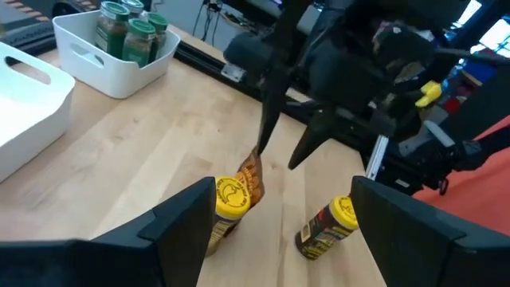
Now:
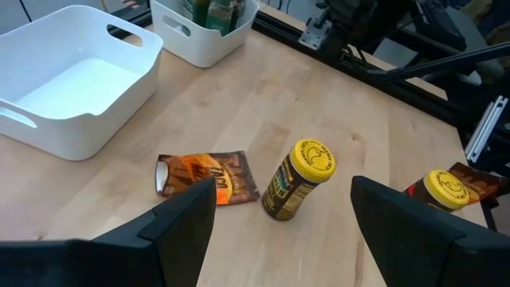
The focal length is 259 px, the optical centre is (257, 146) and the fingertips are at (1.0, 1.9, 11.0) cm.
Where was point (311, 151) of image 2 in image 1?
[226, 189]
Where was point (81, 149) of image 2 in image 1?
out of view
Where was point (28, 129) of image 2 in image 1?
out of view
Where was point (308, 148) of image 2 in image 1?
[224, 186]
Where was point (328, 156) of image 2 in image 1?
[244, 192]
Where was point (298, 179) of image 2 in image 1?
[215, 217]
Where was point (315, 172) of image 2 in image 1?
[230, 210]
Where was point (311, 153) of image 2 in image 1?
[227, 190]
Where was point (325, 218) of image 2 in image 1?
[247, 249]
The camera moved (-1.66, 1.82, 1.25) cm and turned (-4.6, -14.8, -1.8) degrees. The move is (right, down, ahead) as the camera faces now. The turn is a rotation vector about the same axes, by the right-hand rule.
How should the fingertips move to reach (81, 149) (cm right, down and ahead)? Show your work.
Same point in image 1: out of view, so can't triangulate
Depth ≈ 28.2 cm
Right of the camera ≈ -19.3 cm
Down from the camera ≈ 0.4 cm
Offset = (right, down, depth) − fingertips = (-19.3, 0.4, 28.2) − (1.0, 1.9, 11.0) = (-20.3, -1.5, 17.2) cm
Between the fingers? no
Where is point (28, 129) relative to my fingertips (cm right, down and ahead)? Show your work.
Same point in image 1: out of view, so can't triangulate
Depth ≈ 24.5 cm
Right of the camera ≈ -21.9 cm
Down from the camera ≈ -1.6 cm
Offset = (right, down, depth) − fingertips = (-21.9, -1.6, 24.5) − (1.0, 1.9, 11.0) = (-22.9, -3.5, 13.5) cm
Between the fingers? no
